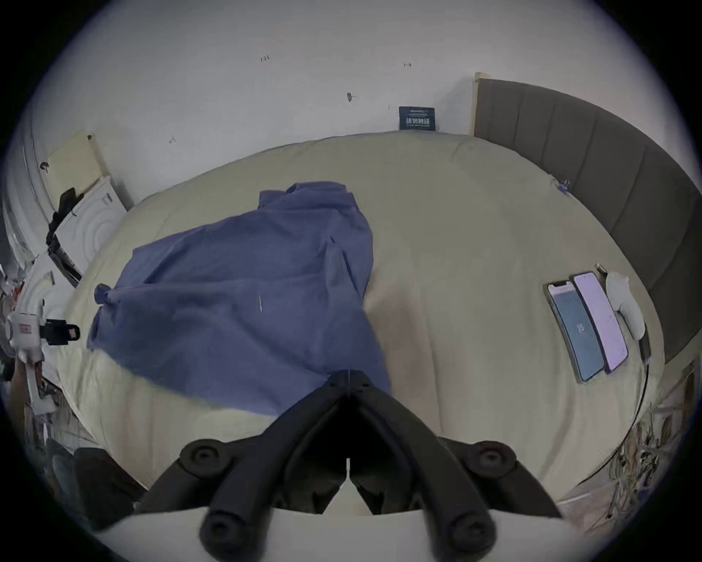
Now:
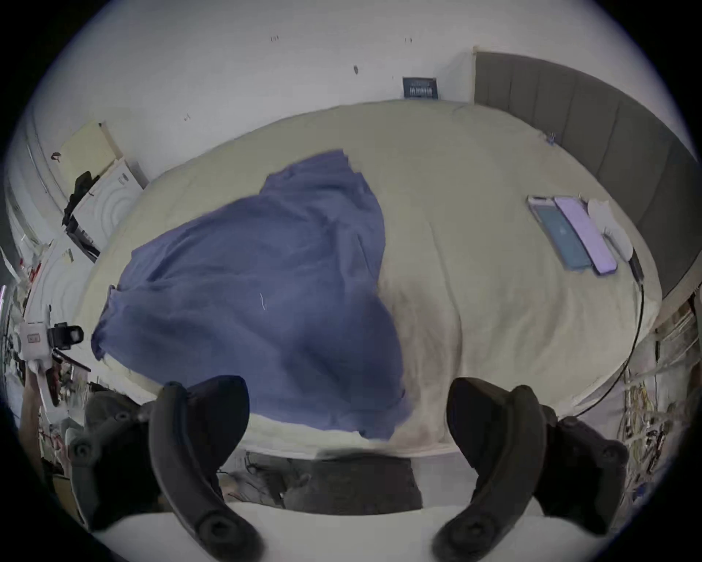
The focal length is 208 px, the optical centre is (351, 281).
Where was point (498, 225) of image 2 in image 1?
[517, 342]
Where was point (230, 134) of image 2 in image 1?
[215, 161]
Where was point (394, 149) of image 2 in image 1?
[391, 212]
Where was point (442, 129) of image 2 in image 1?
[447, 178]
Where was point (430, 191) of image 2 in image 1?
[437, 291]
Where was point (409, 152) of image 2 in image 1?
[410, 217]
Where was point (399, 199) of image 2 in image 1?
[396, 308]
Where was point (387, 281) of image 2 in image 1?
moved
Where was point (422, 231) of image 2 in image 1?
[423, 366]
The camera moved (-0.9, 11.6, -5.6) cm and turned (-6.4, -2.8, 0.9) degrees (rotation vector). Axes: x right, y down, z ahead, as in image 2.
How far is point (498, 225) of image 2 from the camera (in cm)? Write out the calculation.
Same point in image 1: (517, 342)
Lens distortion: too large to triangulate
Depth by eye ≈ 22.2 cm
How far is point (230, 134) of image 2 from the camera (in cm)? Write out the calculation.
Same point in image 1: (215, 161)
Lens distortion: too large to triangulate
Depth by eye ≈ 85.0 cm
